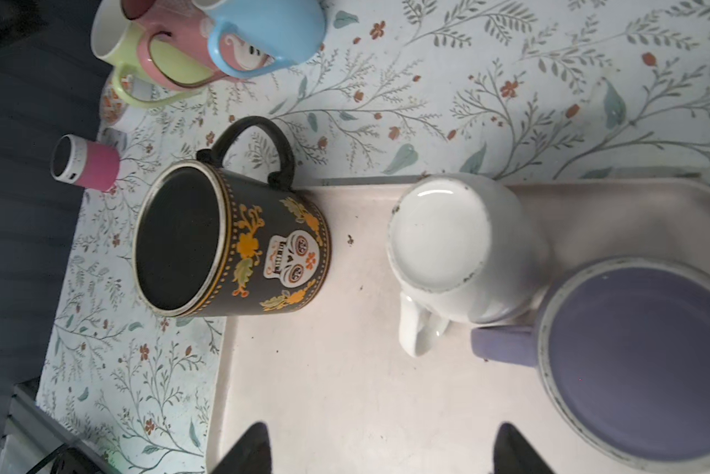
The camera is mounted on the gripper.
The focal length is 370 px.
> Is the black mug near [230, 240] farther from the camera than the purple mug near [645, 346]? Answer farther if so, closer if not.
farther
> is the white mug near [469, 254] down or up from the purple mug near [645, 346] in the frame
up
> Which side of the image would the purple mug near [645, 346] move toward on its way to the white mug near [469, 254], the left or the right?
left
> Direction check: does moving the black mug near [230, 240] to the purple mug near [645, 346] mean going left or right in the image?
right
